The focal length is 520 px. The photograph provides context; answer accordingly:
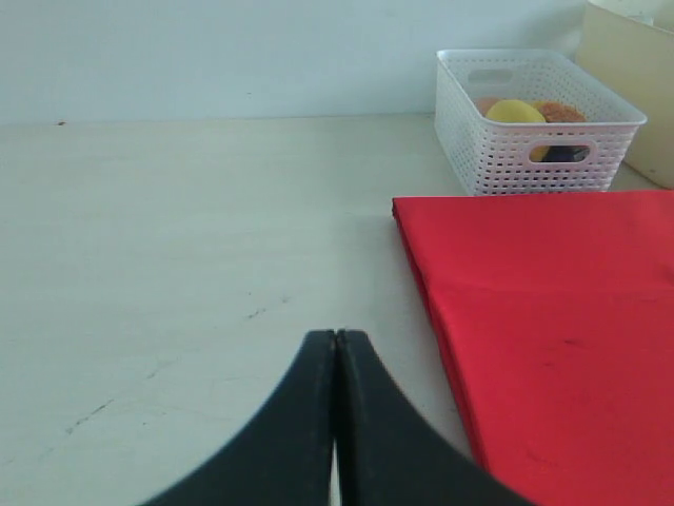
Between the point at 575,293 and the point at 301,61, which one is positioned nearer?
the point at 575,293

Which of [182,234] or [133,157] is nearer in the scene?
[182,234]

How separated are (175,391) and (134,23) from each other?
441 mm

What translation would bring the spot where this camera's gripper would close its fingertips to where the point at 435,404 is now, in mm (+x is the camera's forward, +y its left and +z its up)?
(199, -60, -75)

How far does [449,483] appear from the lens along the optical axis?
6.3 centimetres

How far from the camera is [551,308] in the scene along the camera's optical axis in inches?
14.27

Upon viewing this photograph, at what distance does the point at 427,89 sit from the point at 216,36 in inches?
10.56

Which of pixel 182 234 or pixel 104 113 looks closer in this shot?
pixel 182 234

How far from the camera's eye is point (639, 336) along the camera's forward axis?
0.345 meters

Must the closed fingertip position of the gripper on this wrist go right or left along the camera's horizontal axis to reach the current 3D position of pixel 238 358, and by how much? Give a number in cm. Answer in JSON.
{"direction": "left", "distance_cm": 6.6}

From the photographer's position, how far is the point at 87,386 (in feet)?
1.072

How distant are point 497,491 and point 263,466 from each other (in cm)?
2.8

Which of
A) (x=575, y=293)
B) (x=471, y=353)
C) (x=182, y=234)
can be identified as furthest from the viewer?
(x=182, y=234)

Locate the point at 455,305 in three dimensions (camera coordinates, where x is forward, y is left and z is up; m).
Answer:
(0.356, -0.083, -0.052)

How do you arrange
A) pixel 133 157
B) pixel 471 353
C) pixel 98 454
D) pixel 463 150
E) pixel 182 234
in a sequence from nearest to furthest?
1. pixel 98 454
2. pixel 471 353
3. pixel 182 234
4. pixel 463 150
5. pixel 133 157

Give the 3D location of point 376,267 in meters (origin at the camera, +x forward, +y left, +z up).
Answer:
(0.426, -0.034, -0.031)

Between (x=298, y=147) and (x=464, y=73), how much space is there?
0.729 feet

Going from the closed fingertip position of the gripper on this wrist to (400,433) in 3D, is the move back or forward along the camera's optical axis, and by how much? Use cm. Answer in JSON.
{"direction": "back", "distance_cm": 4.4}

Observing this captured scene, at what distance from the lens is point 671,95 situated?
49.6 centimetres

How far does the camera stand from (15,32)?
1.895 ft

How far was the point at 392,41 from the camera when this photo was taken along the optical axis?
0.631 m

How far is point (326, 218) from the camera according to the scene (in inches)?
19.03

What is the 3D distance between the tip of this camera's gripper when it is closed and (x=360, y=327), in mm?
254

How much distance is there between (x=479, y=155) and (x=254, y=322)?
0.253m

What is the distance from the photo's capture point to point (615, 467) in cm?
27.1

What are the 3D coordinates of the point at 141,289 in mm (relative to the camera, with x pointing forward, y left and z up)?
(400, 148, -46)

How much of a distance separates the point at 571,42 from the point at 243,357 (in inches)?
22.59
